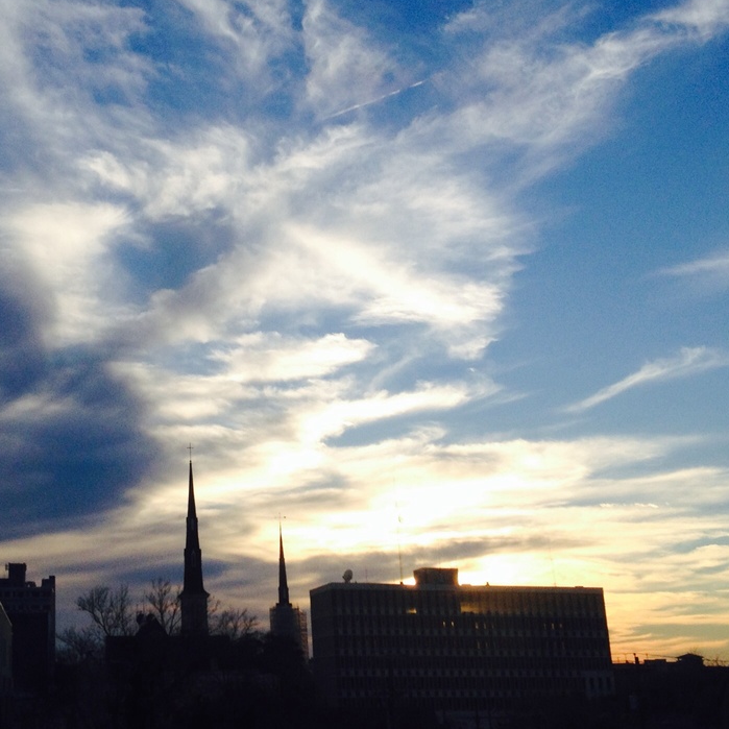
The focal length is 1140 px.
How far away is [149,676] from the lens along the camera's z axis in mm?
57192

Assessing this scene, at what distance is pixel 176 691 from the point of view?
3100 inches

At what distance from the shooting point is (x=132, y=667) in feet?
177

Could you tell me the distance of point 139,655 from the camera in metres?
60.4

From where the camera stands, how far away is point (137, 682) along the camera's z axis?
150 ft
